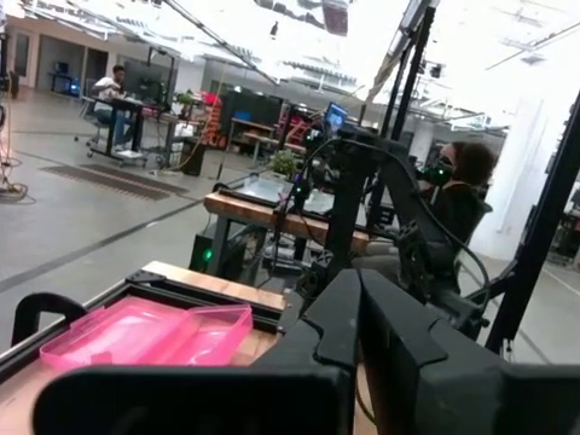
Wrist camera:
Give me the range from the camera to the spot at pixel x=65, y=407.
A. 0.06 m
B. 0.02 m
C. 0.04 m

C.

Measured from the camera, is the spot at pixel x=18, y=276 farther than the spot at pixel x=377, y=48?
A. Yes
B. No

B.

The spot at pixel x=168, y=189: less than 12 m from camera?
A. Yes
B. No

A.

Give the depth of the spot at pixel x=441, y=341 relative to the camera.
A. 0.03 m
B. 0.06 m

B.

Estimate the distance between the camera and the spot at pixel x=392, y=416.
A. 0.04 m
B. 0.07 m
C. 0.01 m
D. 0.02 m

B.

